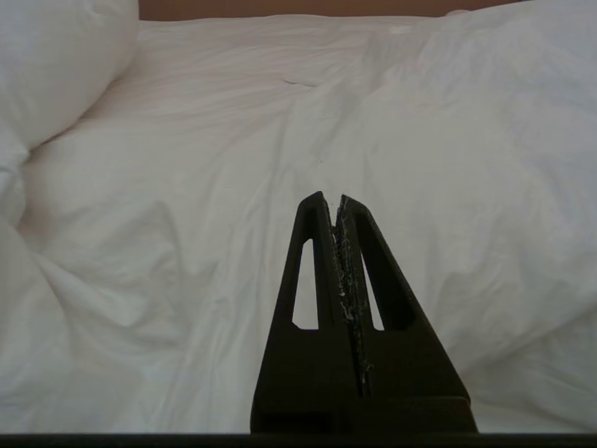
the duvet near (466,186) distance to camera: 343 mm
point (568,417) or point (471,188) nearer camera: point (471,188)
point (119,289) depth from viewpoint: 388 mm
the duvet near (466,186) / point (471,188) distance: 4 mm
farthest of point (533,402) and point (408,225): point (533,402)
